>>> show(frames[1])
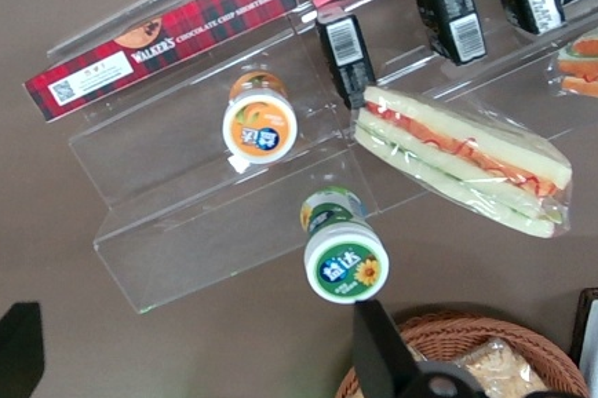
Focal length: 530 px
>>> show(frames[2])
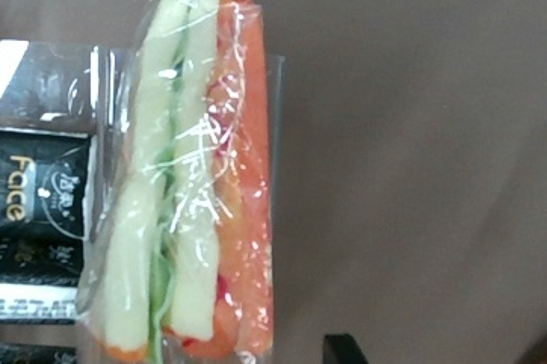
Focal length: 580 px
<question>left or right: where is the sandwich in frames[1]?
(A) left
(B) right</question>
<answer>(B)</answer>
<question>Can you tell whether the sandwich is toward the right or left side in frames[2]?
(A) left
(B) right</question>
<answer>(A)</answer>
